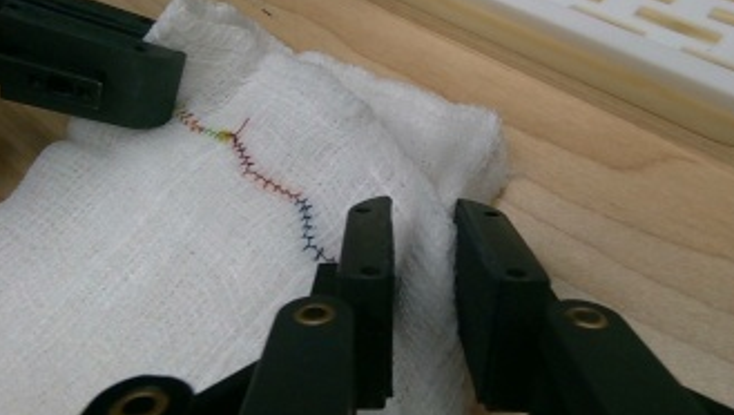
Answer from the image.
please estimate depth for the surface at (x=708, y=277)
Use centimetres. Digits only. 10.5
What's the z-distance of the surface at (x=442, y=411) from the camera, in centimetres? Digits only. 8.6
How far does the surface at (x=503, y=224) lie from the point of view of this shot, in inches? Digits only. 3.6
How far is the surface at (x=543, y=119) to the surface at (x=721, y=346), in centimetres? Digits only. 7.0
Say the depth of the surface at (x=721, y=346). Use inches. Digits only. 3.8
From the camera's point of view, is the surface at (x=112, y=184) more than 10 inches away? No.
